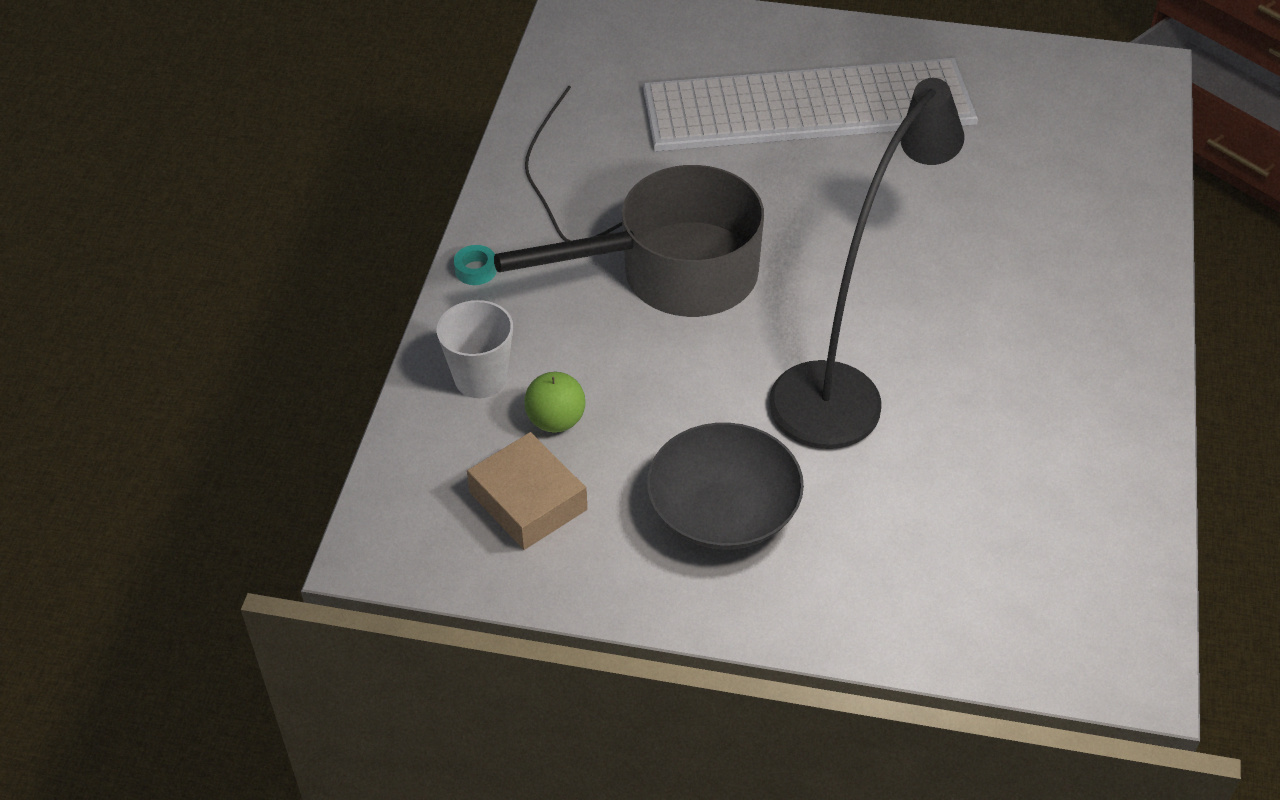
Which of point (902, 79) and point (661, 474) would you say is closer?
point (661, 474)

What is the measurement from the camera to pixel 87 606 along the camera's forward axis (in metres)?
2.914

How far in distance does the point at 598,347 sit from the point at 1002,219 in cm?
55.3

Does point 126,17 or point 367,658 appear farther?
point 126,17

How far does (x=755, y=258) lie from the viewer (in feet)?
6.768

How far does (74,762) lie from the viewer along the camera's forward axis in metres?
2.720

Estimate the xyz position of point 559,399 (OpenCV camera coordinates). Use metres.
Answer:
(-0.089, -0.001, 1.913)

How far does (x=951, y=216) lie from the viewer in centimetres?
218.7

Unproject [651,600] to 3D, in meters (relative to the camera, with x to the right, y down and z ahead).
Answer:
(0.012, 0.210, 1.806)

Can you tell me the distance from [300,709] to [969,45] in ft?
4.299

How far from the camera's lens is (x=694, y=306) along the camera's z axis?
6.762 ft

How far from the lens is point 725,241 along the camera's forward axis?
2.155 m

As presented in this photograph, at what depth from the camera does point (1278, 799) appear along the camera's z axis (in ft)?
8.724

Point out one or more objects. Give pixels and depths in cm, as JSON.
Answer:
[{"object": "cup", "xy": [473, 338], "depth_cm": 200.6}]

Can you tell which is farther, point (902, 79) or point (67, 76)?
point (67, 76)

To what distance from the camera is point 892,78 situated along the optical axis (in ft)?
7.685

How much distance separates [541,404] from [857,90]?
2.346 ft

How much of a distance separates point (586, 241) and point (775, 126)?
40.2cm
